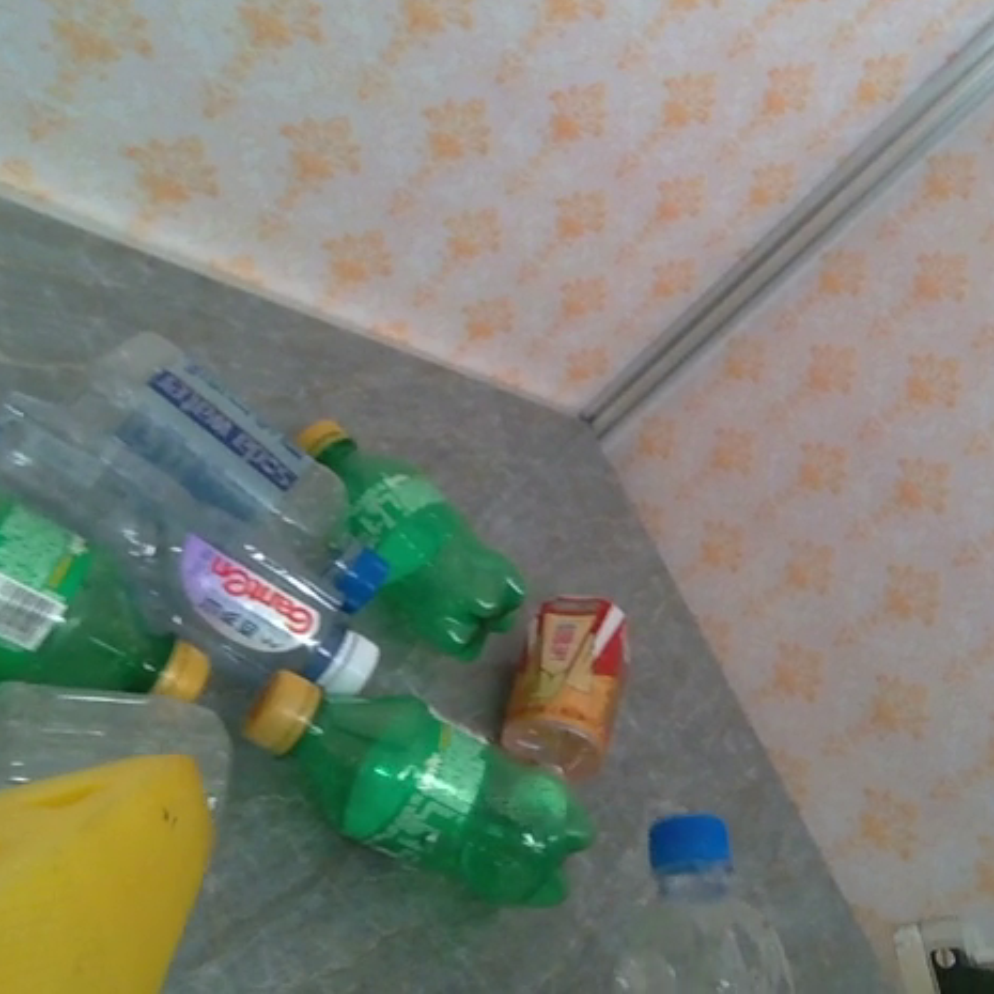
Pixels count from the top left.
**Question:** To switch this shot from landscape to portrait, suppose you rotate it a quarter turn to the right, clockwise. Would the round blue cap at column 364, row 576 then sit above or below the green bottle at column 30, row 603? Return JSON.
**Answer:** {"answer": "below"}

**Question:** After exchanging the positions of the round blue cap at column 364, row 576 and the green bottle at column 30, row 603, would the camera see the green bottle at column 30, row 603 as the more distant of the two? Return JSON.
**Answer:** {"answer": "yes"}

**Question:** Suppose the green bottle at column 30, row 603 is pushed on its left side, camera view. Does it slide toward the round blue cap at column 364, row 576? Return JSON.
**Answer:** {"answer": "yes"}

